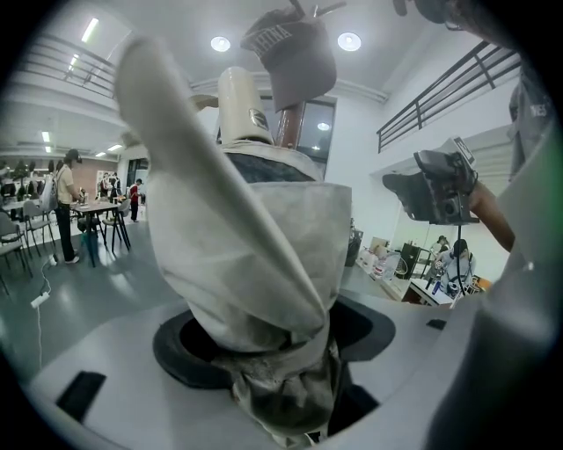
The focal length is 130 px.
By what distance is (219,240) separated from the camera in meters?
0.062

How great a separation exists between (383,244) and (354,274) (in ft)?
4.342

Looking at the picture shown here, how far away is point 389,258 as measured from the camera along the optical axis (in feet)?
8.532

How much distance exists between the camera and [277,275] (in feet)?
0.216

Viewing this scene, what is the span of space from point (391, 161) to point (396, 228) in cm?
171.5

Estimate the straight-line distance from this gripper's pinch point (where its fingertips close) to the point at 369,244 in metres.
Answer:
3.800

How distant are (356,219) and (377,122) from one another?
2.783m

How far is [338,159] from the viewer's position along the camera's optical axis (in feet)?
9.708

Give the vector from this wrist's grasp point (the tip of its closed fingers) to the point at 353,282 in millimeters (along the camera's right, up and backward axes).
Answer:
(1388, -1013, -2015)

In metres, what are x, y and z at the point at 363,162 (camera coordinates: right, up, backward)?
(2.179, 1.587, -2.803)

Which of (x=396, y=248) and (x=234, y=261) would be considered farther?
(x=396, y=248)

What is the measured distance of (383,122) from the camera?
247.4 cm

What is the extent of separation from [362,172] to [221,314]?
12.448 ft

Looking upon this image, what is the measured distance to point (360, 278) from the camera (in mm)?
2315

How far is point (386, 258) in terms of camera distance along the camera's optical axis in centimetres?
261.6

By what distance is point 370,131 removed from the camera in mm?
2615

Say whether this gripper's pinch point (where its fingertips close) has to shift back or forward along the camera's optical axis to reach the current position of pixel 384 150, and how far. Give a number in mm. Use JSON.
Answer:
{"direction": "forward", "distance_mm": 2276}

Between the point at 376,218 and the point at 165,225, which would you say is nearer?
the point at 165,225

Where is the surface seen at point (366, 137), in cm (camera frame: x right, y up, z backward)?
(231.0, 227.2, -267.4)

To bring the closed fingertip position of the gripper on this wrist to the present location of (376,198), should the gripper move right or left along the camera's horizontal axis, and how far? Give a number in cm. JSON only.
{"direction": "right", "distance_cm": 249.3}

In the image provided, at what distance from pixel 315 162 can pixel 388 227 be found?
2.592 m

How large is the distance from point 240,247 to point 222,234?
0.44 inches

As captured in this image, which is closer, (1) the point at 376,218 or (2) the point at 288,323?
(2) the point at 288,323

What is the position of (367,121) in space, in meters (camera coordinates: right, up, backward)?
(2.403, 2.766, -2.585)

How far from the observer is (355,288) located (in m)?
1.924
